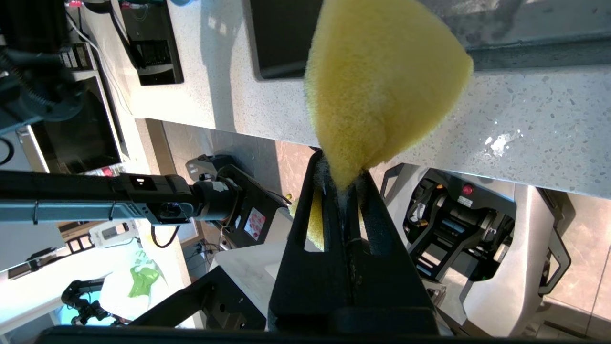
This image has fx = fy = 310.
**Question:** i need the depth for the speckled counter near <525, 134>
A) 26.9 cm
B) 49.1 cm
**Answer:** A) 26.9 cm

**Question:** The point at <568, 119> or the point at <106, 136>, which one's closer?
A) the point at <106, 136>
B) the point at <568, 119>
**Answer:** B) the point at <568, 119>

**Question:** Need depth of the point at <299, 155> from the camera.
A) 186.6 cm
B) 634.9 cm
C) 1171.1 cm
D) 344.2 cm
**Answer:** A) 186.6 cm

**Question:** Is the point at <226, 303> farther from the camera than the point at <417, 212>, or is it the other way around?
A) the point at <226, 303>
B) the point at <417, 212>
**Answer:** B) the point at <417, 212>

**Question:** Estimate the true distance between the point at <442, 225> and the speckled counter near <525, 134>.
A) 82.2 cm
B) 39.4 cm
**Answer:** A) 82.2 cm

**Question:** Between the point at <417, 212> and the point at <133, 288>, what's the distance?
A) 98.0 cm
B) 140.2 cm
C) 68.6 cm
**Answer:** B) 140.2 cm

